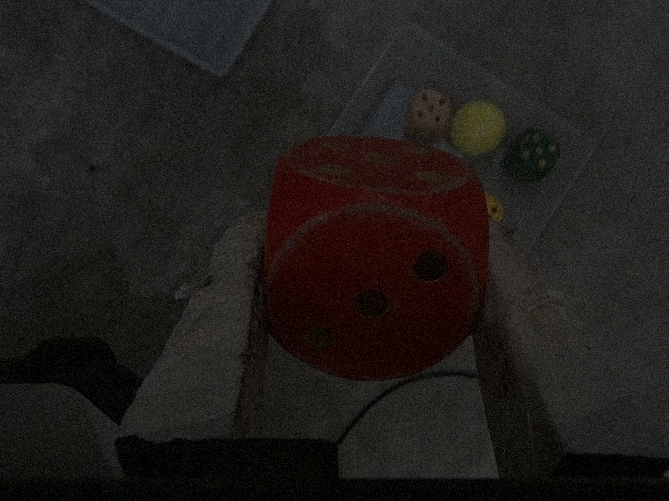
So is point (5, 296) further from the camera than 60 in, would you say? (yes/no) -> no
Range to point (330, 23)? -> 23.3 in
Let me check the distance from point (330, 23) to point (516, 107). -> 10.4 in
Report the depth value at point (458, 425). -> 22.2 in
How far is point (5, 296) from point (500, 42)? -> 28.9 in
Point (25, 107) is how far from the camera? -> 23.5 in
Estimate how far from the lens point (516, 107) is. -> 20.7 in
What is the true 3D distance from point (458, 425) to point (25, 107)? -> 27.9 in
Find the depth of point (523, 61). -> 23.0 in
